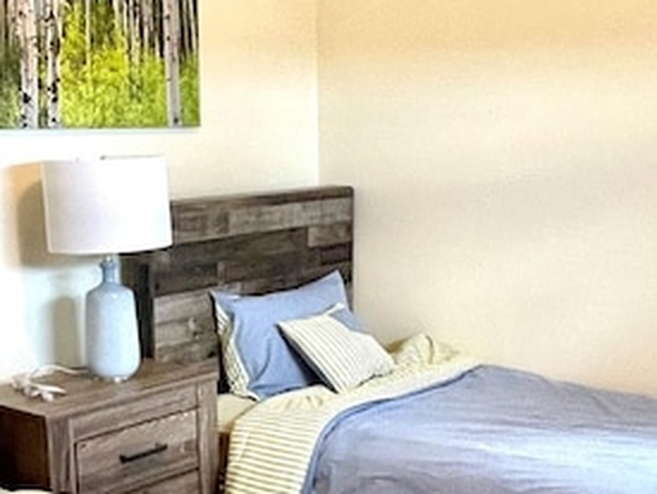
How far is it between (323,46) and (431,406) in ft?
5.07

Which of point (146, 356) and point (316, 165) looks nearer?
point (146, 356)

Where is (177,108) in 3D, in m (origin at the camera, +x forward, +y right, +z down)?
(3.50, -0.48, -0.44)

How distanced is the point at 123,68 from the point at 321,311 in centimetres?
102

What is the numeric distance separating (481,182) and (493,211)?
0.36ft

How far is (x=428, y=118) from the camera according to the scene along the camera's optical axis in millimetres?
3815

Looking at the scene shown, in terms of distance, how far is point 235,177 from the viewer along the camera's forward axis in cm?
376

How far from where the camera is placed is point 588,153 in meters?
3.45

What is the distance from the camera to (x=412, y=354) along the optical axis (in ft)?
12.1

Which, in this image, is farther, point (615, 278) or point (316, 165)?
point (316, 165)

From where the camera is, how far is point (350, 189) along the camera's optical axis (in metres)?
4.00

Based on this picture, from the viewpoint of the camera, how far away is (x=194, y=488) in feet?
9.70

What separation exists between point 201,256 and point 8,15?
0.92 m

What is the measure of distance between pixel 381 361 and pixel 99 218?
109 centimetres

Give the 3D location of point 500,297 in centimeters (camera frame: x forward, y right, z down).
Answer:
(370, 61, 18)

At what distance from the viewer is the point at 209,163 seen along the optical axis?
3661 millimetres

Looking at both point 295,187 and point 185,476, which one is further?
point 295,187

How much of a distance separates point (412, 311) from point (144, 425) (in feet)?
4.49

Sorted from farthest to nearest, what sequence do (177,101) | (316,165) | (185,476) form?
1. (316,165)
2. (177,101)
3. (185,476)

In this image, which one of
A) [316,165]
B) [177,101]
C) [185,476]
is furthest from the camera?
[316,165]

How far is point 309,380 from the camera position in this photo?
11.2 feet

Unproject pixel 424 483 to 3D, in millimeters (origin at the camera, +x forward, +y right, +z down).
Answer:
(2703, 246, 607)

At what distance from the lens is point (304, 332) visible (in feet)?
11.1
